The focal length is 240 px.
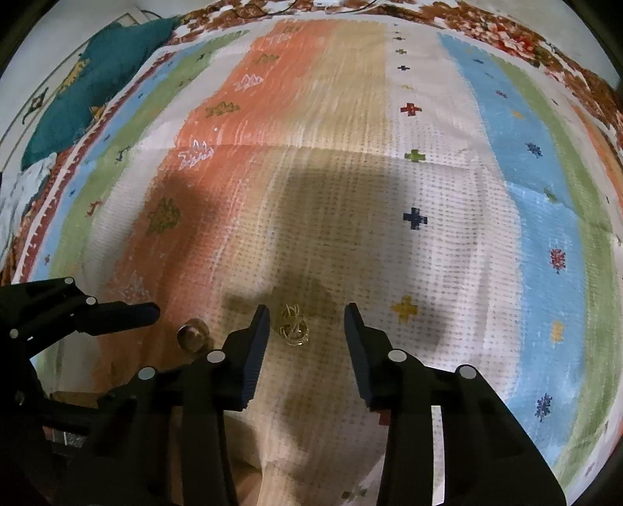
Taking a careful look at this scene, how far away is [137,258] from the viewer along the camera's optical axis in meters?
0.160

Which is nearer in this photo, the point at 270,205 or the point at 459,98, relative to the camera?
the point at 270,205

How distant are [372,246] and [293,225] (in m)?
0.051

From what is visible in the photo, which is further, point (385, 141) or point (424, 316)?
point (385, 141)

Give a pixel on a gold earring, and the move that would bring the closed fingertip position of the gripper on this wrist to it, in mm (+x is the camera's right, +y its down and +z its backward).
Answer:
(293, 326), offset (-11, 3, 0)

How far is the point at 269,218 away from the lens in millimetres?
156

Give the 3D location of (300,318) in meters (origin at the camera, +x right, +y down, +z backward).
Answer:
(-0.005, 0.035, -0.131)

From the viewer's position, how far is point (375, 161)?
0.526ft

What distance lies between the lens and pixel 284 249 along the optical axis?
0.147 metres

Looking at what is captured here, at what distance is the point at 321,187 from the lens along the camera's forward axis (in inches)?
6.27

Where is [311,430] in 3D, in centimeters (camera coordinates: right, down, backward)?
(0.1, 9.6, -10.6)

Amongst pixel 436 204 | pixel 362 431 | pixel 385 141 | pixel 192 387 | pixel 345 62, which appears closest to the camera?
pixel 192 387

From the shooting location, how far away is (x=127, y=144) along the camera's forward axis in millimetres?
228

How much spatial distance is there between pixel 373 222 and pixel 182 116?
25.4 cm

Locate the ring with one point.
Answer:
[192, 335]

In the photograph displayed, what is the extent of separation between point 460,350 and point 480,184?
0.119 meters

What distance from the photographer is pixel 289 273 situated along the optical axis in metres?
0.141

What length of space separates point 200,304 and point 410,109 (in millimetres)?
238

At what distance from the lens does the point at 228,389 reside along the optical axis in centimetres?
6.5
